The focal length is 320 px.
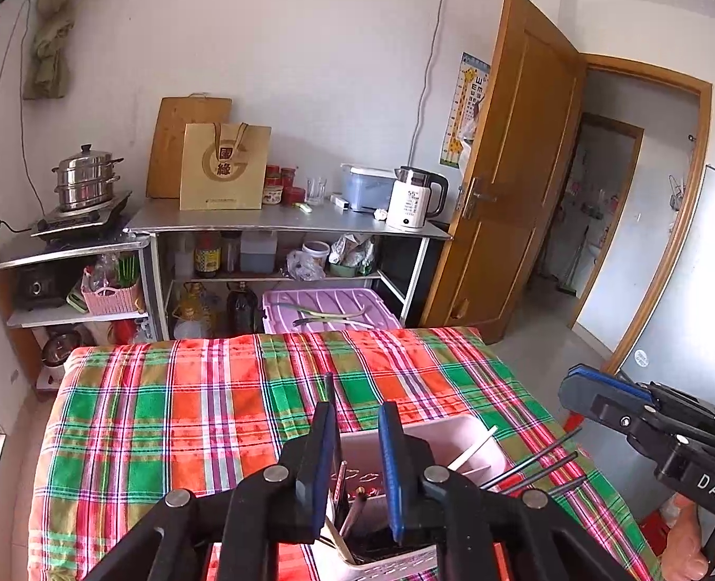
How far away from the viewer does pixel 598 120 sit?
2070 mm

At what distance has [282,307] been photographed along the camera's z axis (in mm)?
1321

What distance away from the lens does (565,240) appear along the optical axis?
3166 mm

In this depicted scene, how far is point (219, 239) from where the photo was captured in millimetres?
1274

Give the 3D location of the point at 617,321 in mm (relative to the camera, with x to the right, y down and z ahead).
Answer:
(2216, 185, 2101)

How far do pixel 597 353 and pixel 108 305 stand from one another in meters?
3.296

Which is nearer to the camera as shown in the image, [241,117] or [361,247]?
[241,117]

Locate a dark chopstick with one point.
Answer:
(330, 388)

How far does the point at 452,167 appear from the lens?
65.59 inches

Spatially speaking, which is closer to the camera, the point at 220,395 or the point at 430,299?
the point at 220,395

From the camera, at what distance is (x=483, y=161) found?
3.887ft

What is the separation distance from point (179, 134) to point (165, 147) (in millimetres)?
78

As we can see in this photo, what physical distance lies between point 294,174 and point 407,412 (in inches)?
48.38

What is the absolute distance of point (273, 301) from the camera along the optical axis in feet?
4.423

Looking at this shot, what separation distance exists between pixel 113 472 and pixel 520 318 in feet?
9.012

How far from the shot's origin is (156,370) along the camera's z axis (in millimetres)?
394

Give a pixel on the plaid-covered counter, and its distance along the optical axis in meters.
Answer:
(163, 422), 0.325 meters

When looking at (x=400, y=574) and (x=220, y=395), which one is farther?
(x=220, y=395)

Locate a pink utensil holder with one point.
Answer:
[419,431]

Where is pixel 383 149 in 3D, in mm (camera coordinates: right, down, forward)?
(122, -692, 1474)
